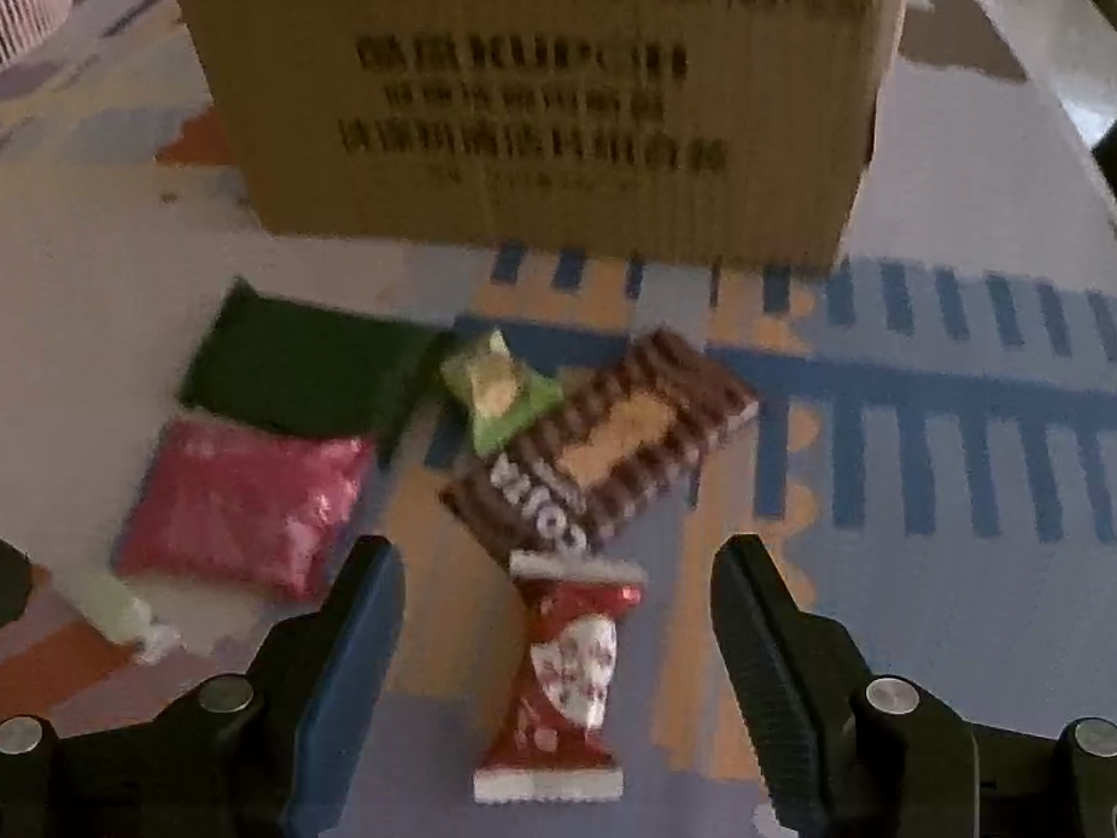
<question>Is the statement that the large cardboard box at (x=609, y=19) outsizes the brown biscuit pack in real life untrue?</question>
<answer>No.</answer>
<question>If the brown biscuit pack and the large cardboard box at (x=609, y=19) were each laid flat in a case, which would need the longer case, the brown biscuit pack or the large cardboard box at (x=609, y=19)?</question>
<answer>The large cardboard box.</answer>
